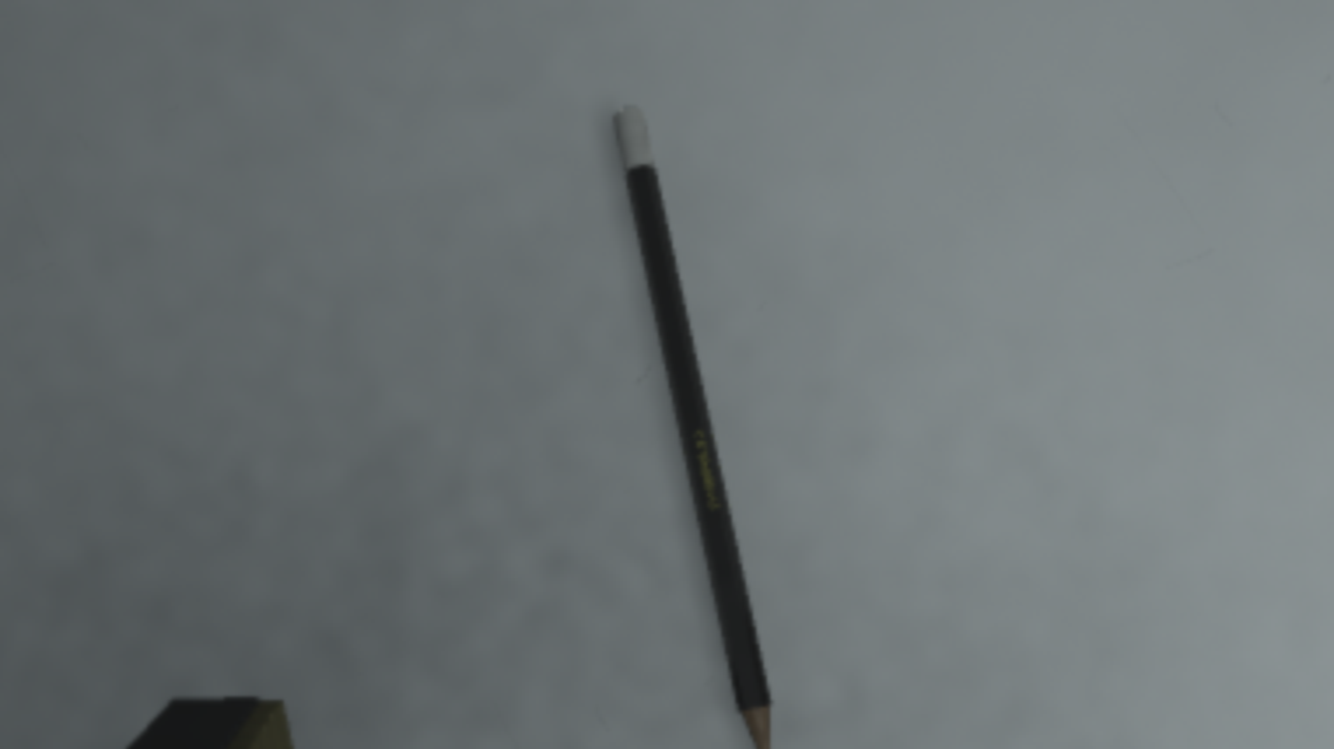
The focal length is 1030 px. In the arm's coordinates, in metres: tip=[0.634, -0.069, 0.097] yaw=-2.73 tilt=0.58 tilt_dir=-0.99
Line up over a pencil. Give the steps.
Pencil: at (695, 432)
Spot straight below the gripper: (841, 697)
Gap right in the image ≈ -0.030 m
Gap up in the image ≈ 0.054 m
Image right, in the arm's axes = (cos(yaw), sin(yaw)) = (cos(-2.73), sin(-2.73)) = (-0.916, -0.400)
Image up, in the arm's axes = (-sin(yaw), cos(yaw)) = (0.400, -0.916)
Move = gap right · image right + gap up · image up = -0.030 · (-0.916, -0.400) + 0.054 · (0.400, -0.916) = (0.049, -0.037) m
Target = tip + move = (0.634, -0.069) + (0.049, -0.037) = (0.683, -0.106) m
Distance to move = √(0.049² + (-0.037)²) = 0.061 m
Lined up to begin with (within 0.02 m)? 0.061 ≥ 0.02, so no
